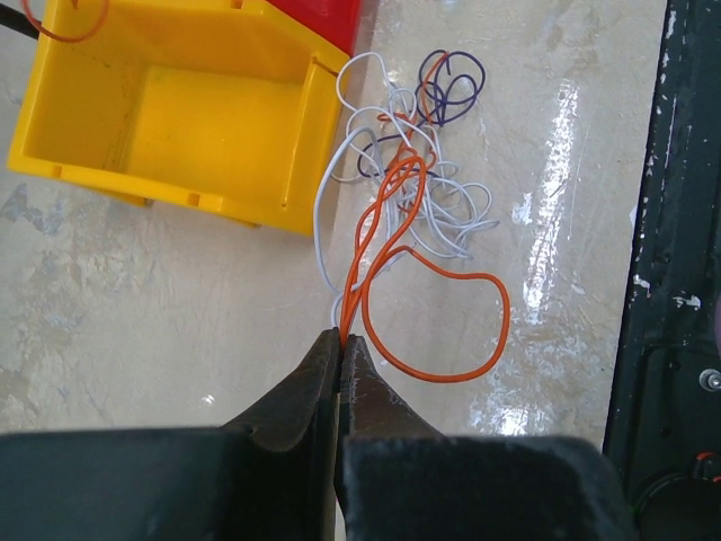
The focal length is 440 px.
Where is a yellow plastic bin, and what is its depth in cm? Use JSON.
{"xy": [198, 104], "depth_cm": 32.7}
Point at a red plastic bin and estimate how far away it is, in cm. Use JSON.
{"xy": [334, 19], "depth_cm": 27.1}
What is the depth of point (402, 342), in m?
0.294
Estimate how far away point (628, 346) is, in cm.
27.2
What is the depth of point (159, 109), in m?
0.331
